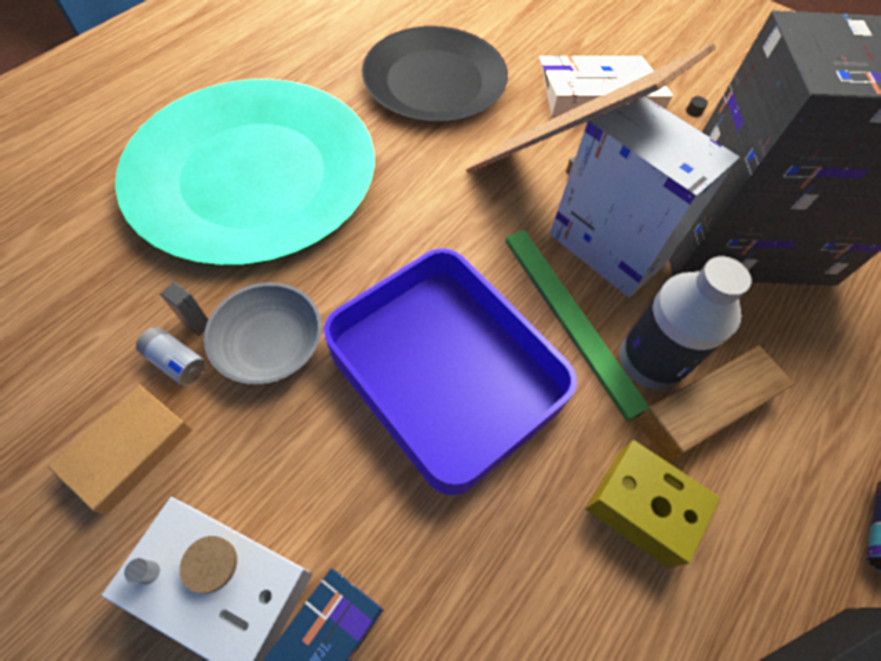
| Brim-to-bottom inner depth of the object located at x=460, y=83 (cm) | 1.2 |
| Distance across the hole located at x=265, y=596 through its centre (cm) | 0.8 |
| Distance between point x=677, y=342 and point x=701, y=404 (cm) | 6.3 |
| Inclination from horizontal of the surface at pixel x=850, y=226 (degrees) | 90 |
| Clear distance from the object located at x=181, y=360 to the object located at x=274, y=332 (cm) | 0.8 |
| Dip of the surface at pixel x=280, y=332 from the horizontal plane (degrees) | 0 |
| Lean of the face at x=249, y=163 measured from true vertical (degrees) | 90 |
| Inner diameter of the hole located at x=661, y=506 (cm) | 1.5 |
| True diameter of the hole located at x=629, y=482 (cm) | 1.0 |
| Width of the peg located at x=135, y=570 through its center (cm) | 1.4 |
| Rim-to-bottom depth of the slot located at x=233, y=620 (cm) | 0.8 |
